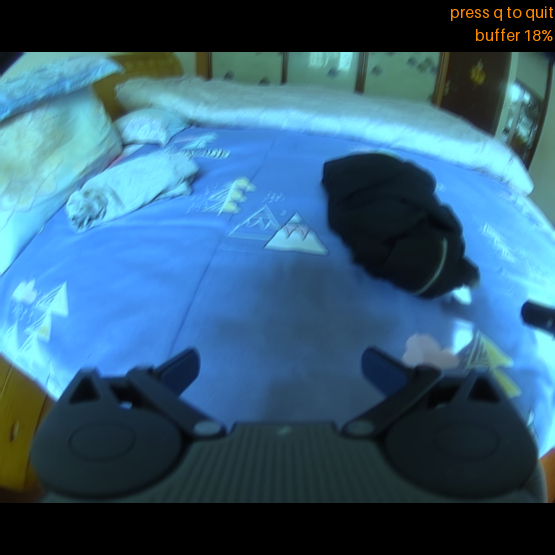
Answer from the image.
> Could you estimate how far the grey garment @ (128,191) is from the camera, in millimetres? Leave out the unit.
355
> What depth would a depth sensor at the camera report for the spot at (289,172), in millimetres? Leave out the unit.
469
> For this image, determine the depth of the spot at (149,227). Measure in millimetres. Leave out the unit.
331
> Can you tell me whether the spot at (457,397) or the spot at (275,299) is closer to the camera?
spot at (457,397)
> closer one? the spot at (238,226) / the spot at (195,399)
spot at (195,399)
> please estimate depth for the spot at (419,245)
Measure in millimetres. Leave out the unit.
245
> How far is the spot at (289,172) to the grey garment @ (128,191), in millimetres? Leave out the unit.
303
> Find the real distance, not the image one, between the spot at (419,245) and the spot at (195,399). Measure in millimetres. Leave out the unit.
260
